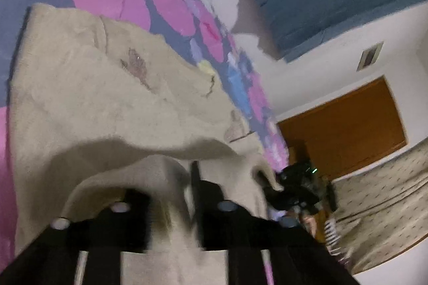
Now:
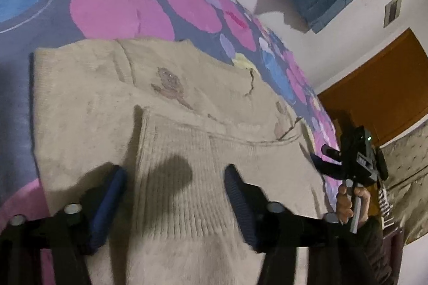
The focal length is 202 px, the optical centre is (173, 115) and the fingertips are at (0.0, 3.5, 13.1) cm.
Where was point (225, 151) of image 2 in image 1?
[175, 132]
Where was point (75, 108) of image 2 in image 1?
[53, 56]
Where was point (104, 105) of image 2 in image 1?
[77, 60]
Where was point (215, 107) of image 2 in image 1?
[172, 94]
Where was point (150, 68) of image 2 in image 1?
[123, 46]
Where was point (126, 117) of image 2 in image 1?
[92, 76]
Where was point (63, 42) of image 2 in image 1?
[56, 5]
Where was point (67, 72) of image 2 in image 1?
[54, 27]
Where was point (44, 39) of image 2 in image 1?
out of view
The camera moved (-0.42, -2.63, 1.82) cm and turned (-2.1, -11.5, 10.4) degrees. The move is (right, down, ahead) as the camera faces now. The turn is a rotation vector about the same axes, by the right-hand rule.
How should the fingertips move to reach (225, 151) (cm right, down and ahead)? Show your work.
Match in image 1: (175, 132)
Lens distortion: small
Corrected for the turn = (175, 132) rotated by (2.1, 11.5, -10.4) degrees = (218, 121)
Shift in y = 121 - 151 = -30 px
Pixels from centre = 121 - 115 = 6 px
Depth = (focal length * move down - pixels from centre * move ahead) / shift = (202 * (-2.63) - 6 * 1.82) / (-30) = (-531.26 - 10.92) / (-30) = -542.18 / (-30) = 18.1 cm
Right of the camera ~ 4.9 cm
Down from the camera ~ 3.3 cm
From the fingertips = (right, down, depth) - fingertips = (4.9, 3.3, 18.1) - (0.0, 3.5, 13.1) = (4.9, -0.2, 5.0) cm
If I closed now, would that point be between the fingertips? no
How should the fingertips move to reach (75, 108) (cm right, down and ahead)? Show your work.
Match in image 1: (53, 56)
Lens distortion: too large to triangulate
Depth ~ 11.3 cm
Right of the camera ~ -5.9 cm
Down from the camera ~ -0.4 cm
From the fingertips = (right, down, depth) - fingertips = (-5.9, -0.4, 11.3) - (0.0, 3.5, 13.1) = (-5.9, -3.9, -1.8) cm
If I closed now, would that point be between the fingertips? no
